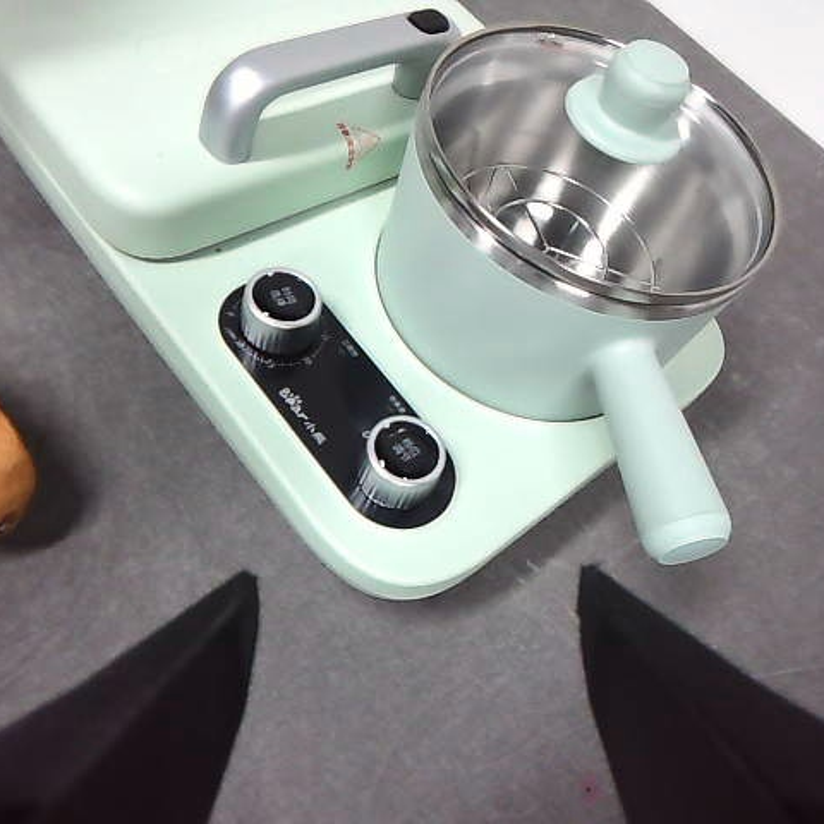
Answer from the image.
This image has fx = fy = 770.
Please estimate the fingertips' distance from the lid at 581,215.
29.6 centimetres
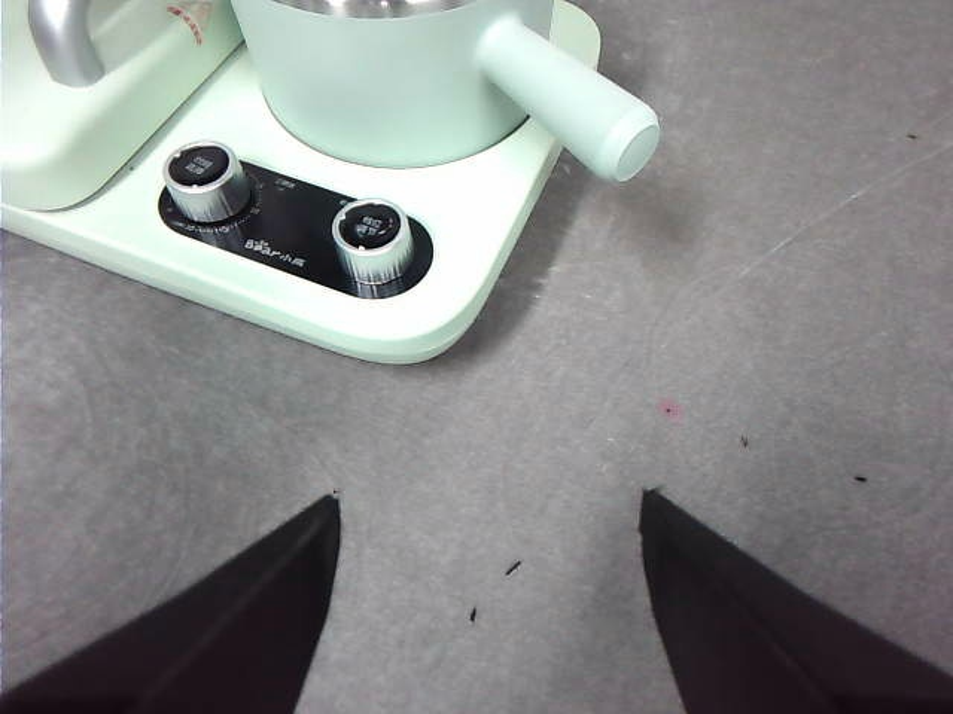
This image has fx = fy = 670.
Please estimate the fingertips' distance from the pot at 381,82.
22.5 centimetres
